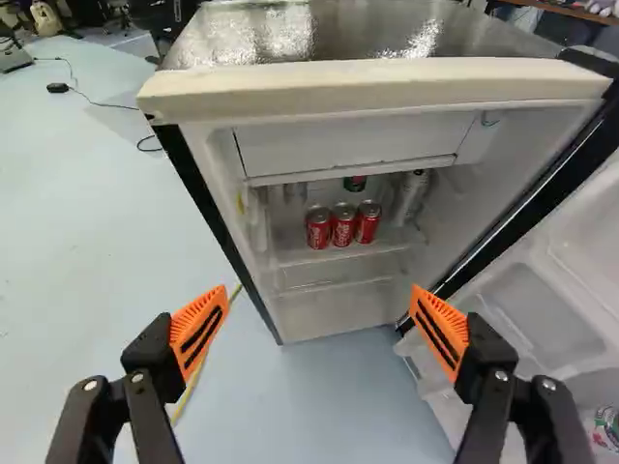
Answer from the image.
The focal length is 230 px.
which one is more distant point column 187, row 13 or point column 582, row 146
point column 187, row 13
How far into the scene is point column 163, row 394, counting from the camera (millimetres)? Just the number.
108
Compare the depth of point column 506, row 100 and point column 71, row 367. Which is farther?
point column 71, row 367
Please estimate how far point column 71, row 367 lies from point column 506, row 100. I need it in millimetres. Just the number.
1248
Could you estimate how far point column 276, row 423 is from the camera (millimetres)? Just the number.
664
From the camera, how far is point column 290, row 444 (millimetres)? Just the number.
638
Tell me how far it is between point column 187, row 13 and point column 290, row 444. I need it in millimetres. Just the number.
2235
